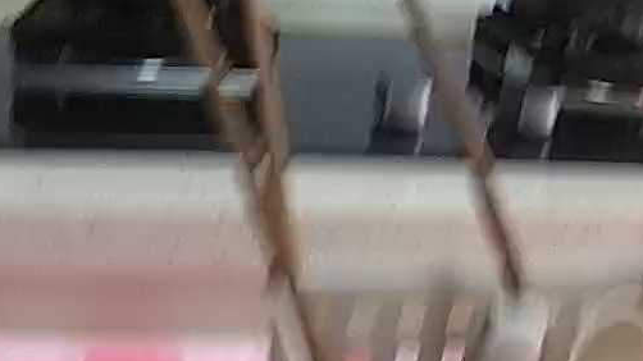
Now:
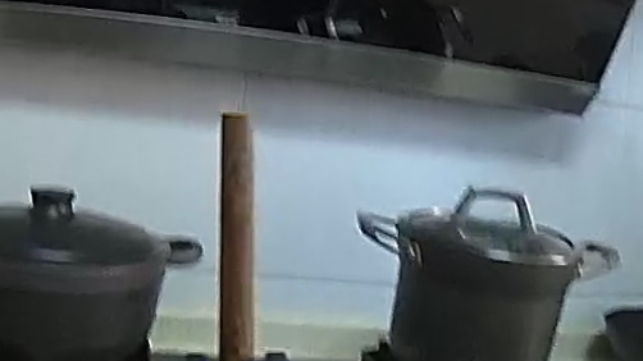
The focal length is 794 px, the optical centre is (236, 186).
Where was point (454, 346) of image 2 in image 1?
out of view
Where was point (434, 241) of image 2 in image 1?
out of view
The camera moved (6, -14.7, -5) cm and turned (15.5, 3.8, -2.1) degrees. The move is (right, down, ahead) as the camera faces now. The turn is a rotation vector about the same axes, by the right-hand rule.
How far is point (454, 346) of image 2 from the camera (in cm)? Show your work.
In image 1: out of view, so can't triangulate
Depth ≈ 77.2 cm
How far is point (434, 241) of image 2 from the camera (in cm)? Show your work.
In image 1: out of view, so can't triangulate
Depth ≈ 77.9 cm
